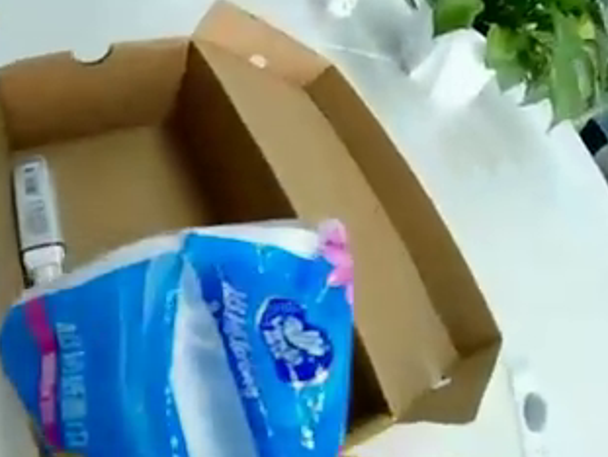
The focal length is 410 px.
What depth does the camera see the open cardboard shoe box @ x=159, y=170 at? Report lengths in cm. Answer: Maybe 31 cm.
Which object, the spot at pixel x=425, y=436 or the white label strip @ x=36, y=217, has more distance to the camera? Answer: The spot at pixel x=425, y=436 is farther.
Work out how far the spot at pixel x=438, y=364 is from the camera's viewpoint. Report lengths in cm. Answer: Somewhere near 26 cm.
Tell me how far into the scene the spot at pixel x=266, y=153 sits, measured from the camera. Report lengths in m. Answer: 0.24 m from the camera.
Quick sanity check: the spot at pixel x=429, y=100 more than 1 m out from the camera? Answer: nope
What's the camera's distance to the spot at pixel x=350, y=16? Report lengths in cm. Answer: 62 cm, roughly.
